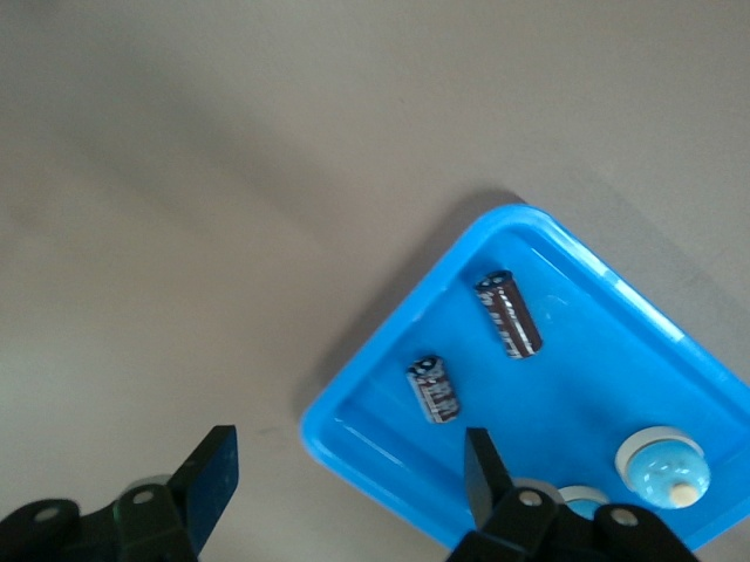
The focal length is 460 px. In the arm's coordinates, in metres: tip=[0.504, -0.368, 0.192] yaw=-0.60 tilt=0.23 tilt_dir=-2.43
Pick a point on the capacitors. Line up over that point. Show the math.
Capacitors: at (434, 390)
Where the gripper would land: (380, 287)
Error right in the image: about 0.041 m
Error up in the image: about -0.072 m
Image right, in the arm's axes = (cos(yaw), sin(yaw)) = (cos(-0.60), sin(-0.60)) = (0.825, -0.565)
Image up, in the arm's axes = (-sin(yaw), cos(yaw)) = (0.565, 0.825)
Move = error right * image right + error up * image up = 0.041 * (0.825, -0.565) + (-0.072) * (0.565, 0.825) = (-0.007, -0.083) m
Target = tip + move = (0.504, -0.368) + (-0.007, -0.083) = (0.497, -0.451) m
Distance to move = sqrt((-0.007)^2 + (-0.083)^2) = 0.083 m
Lined up already (within 0.02 m)? 0.083 >= 0.02, so no
